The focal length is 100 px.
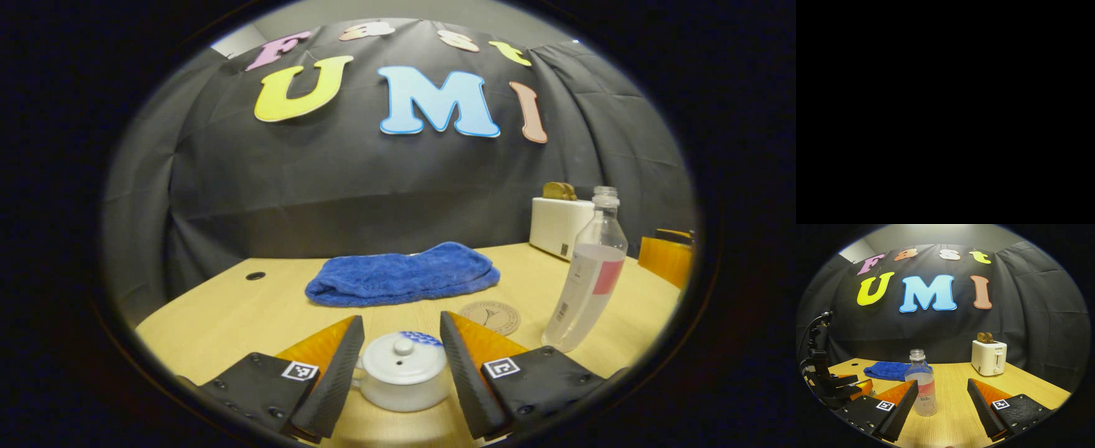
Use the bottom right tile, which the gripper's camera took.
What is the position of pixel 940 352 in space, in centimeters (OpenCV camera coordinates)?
(-2.7, 11.5, 60.0)

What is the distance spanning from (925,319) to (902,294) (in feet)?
0.863

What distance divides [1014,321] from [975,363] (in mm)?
493

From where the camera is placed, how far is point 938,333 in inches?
23.40

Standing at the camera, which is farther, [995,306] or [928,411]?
[995,306]

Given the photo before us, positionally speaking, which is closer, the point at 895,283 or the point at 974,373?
the point at 974,373

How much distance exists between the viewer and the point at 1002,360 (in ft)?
1.157

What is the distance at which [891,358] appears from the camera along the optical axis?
0.592 meters

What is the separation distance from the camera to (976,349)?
47.1 centimetres

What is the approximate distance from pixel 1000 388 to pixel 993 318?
0.498 meters

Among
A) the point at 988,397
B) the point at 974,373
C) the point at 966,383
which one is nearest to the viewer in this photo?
the point at 988,397

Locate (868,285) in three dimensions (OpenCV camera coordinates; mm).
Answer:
(-641, -494, 546)

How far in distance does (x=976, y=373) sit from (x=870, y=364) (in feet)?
2.172

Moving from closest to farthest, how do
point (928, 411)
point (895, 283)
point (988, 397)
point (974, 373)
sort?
1. point (988, 397)
2. point (928, 411)
3. point (974, 373)
4. point (895, 283)

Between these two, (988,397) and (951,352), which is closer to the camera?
(988,397)

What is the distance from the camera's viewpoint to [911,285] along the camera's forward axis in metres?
0.580

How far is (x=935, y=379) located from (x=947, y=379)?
51mm

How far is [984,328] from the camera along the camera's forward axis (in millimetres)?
608

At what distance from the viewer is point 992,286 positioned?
614 mm

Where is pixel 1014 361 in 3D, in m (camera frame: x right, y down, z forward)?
(0.532, 0.219, 0.618)

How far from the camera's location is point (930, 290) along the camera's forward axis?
0.587 metres

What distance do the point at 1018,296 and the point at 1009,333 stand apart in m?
0.402

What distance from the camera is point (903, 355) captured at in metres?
0.592
